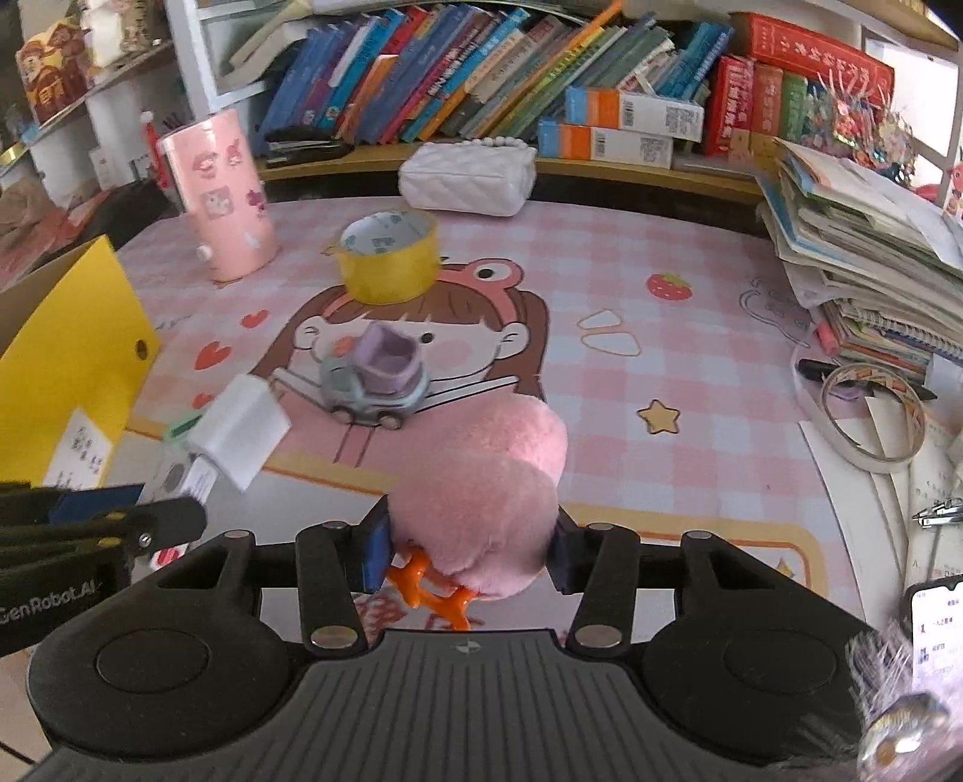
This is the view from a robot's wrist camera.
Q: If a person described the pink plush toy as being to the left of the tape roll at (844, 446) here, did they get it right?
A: Yes
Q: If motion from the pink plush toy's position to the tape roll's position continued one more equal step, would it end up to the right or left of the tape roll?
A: Right
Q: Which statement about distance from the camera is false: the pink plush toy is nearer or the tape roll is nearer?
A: The tape roll is nearer
